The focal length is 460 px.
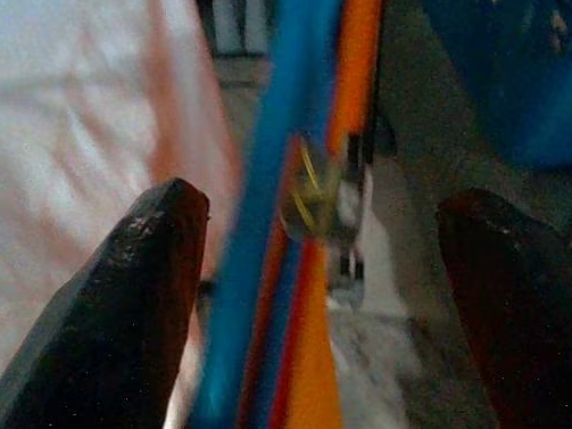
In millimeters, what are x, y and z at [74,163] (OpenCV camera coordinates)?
(-118, -29, 253)

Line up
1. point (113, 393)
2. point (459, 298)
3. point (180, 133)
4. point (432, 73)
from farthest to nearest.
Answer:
point (432, 73) > point (180, 133) > point (459, 298) > point (113, 393)

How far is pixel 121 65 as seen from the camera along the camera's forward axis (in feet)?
0.816

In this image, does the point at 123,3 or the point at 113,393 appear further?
the point at 123,3

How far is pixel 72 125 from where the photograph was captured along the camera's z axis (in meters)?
0.242

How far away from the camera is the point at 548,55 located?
0.383 meters

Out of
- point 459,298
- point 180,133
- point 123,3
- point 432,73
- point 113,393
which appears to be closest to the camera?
point 113,393

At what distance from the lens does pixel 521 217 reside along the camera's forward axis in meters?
0.079

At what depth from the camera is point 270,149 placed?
7.7 cm

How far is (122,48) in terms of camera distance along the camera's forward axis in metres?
0.245

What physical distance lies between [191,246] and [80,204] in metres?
0.206

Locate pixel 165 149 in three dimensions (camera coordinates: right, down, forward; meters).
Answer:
(-0.081, -0.044, 0.306)

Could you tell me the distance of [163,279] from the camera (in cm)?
7.1

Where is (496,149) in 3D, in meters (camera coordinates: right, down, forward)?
(0.226, -0.070, 0.489)

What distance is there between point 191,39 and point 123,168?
0.093 meters

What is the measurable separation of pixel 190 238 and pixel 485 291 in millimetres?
54

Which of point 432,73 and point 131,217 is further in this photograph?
point 432,73

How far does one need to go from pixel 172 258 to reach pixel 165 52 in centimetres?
22.9

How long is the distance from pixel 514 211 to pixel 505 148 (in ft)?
1.436

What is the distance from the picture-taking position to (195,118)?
0.317 metres

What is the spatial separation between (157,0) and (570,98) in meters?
0.344

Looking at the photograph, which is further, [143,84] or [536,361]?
[143,84]

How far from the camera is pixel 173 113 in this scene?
29.8 cm
